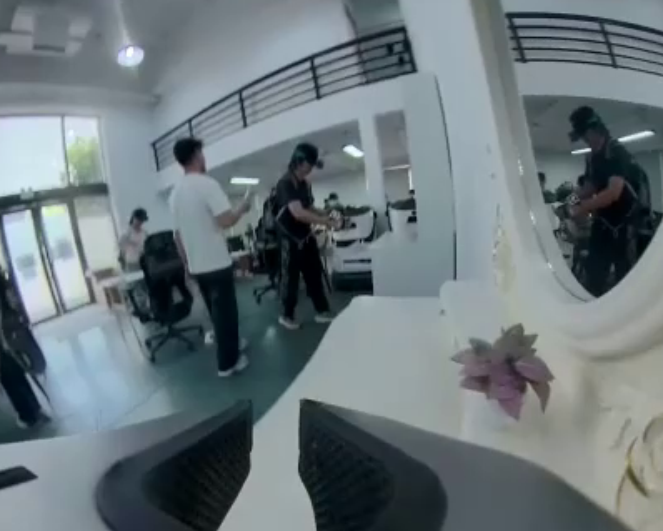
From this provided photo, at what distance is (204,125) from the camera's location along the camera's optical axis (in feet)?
14.42

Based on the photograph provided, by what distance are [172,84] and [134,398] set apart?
20.861ft

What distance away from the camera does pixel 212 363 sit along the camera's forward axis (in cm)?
193.3

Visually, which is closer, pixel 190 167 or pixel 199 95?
pixel 190 167

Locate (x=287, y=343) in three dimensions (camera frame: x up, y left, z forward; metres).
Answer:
(-0.717, 0.388, 2.202)

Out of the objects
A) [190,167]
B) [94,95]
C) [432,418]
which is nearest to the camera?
[432,418]

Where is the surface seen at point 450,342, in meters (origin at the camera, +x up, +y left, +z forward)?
(-0.164, -0.265, 0.532)

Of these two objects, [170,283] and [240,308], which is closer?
[170,283]

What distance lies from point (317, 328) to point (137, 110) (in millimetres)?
6607

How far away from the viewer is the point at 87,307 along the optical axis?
11.461ft

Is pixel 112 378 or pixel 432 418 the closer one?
pixel 432 418

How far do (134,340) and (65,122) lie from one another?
16.466ft

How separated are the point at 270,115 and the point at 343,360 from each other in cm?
455.6

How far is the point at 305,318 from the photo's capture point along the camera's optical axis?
106.81 inches

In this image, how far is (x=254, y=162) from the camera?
190.76 inches

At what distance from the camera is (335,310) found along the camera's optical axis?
2.74 meters

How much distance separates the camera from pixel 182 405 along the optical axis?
140.6cm

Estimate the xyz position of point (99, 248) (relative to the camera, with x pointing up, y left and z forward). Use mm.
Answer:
(396, 4765, 3847)

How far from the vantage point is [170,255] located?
6.355 feet

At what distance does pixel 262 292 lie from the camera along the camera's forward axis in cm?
350.6

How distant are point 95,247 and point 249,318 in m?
4.09

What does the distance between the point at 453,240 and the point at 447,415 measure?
1545 mm

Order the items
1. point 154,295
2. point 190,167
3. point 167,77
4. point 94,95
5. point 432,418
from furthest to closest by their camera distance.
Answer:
point 167,77
point 94,95
point 154,295
point 190,167
point 432,418
